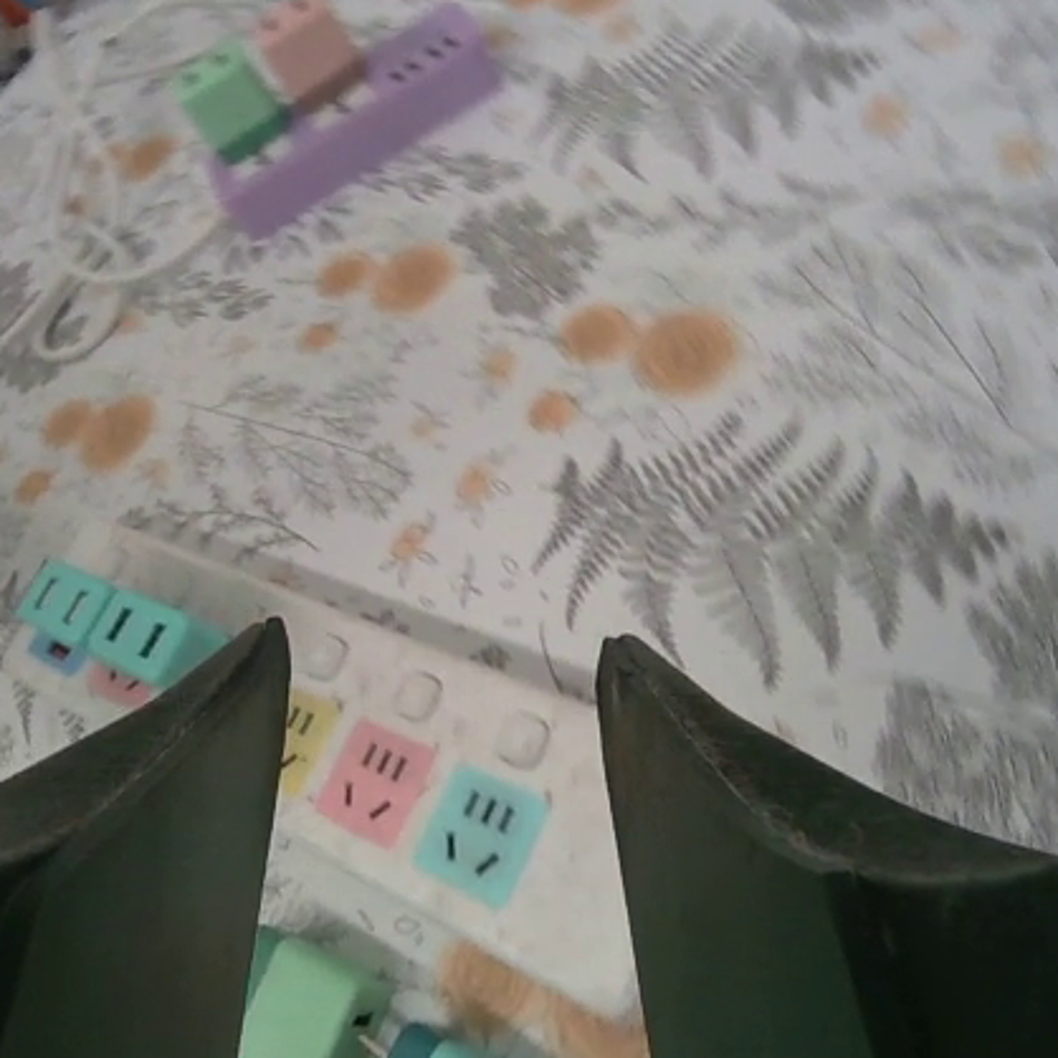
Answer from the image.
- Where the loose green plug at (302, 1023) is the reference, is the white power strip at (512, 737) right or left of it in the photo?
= right
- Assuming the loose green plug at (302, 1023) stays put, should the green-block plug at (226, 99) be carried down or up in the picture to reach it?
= down
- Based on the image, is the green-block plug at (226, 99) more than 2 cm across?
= Yep.
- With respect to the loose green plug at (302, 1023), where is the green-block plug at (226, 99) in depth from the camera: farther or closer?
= farther
